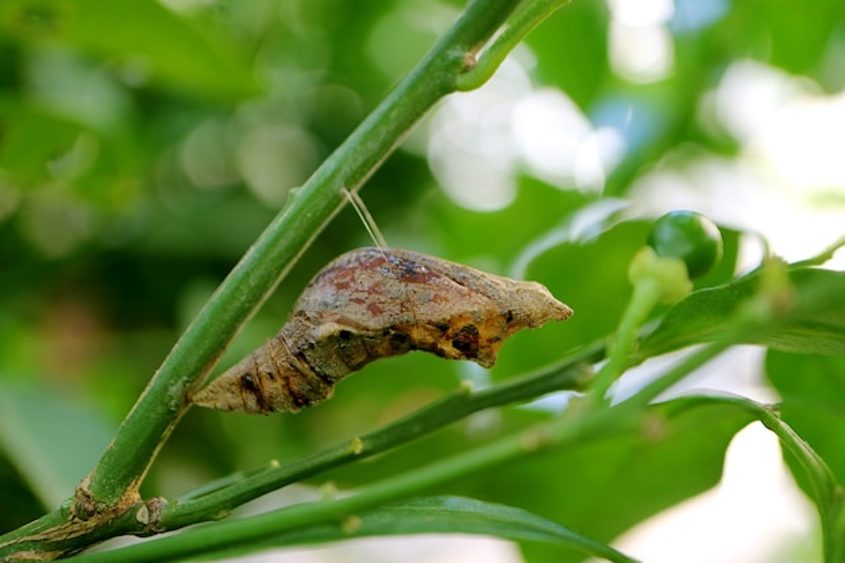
Operator: How wide do my fingers need to spread to hold the brown chrysalis located at x=379, y=327? Reply in plain English.
Robot: The brown chrysalis located at x=379, y=327 has a width of 0.9 centimeters.
Operator: Sanity check: how long is the brown chrysalis located at x=379, y=327 really? Reply in plain English.
Robot: Tip to tip, the brown chrysalis located at x=379, y=327 measures about 3.1 centimeters.
